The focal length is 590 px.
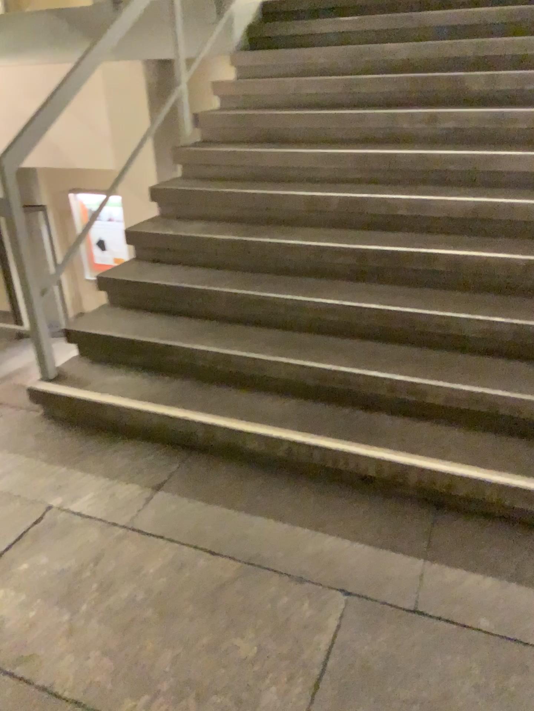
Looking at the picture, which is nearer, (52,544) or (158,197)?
(52,544)

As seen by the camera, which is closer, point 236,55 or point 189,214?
point 189,214

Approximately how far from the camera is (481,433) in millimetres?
2107

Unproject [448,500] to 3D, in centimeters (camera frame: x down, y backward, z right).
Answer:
(52, -201, 63)

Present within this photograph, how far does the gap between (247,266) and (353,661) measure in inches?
72.3

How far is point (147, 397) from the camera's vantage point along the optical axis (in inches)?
96.3

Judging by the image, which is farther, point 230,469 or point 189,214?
point 189,214

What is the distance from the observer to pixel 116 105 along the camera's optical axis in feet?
14.6

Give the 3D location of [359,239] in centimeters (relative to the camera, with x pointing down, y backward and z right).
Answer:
(-51, -273, 43)

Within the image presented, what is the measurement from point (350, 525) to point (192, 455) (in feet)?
2.32

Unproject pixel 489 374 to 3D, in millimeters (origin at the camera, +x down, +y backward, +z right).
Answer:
(101, -2166, 828)

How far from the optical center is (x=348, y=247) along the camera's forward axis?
106 inches

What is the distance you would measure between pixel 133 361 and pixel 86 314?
344 mm

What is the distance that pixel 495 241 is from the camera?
2592 mm

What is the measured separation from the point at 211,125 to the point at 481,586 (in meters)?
2.94

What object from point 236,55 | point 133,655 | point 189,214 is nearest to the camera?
point 133,655

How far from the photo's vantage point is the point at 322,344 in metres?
2.46

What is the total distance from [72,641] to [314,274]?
1.79m

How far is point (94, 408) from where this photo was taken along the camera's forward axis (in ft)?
8.19

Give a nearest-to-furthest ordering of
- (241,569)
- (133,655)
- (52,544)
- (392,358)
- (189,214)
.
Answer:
(133,655) → (241,569) → (52,544) → (392,358) → (189,214)

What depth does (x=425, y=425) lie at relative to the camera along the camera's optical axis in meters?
2.17

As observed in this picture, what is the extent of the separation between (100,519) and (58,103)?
169 cm

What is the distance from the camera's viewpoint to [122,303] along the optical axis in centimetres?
292
